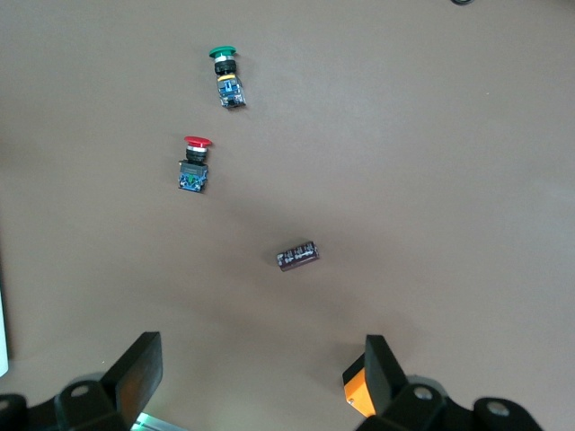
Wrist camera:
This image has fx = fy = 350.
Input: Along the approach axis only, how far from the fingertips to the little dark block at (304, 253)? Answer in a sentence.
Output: Along the tool axis, the little dark block at (304, 253) sits beyond the tool tip by 14.5 inches.
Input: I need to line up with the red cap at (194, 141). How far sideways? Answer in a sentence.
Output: The arm's lateral step to align the jaws with the red cap at (194, 141) is 4.8 inches left.
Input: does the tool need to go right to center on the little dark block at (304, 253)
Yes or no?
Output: yes
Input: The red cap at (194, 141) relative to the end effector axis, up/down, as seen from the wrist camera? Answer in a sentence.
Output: To line the gripper up with the red cap at (194, 141) in its own frame, it must move 5.0 inches up.
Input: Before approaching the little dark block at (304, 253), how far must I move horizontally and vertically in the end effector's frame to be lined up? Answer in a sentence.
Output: Aligning the claw with the little dark block at (304, 253) in the gripper frame takes 1.4 inches right and 1.6 inches down.
